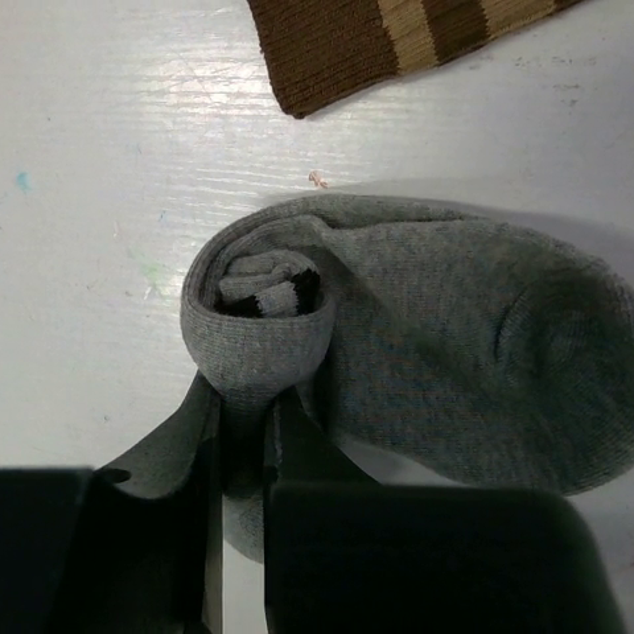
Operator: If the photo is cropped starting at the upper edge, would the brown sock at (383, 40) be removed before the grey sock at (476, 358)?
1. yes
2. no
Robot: 1
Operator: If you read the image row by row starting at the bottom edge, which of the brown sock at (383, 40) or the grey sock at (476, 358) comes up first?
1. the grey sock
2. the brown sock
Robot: 1
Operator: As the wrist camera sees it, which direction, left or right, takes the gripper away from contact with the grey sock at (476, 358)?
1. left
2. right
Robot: 1
